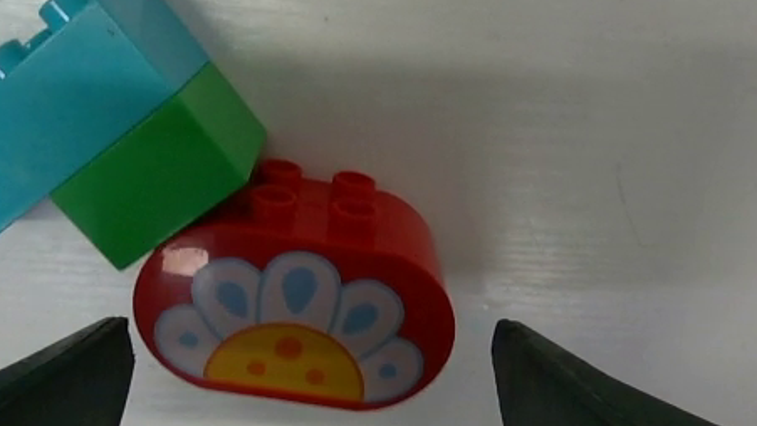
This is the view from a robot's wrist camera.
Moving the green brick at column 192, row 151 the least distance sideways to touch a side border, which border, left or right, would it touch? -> left
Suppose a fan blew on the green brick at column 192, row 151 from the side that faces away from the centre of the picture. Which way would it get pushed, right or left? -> right
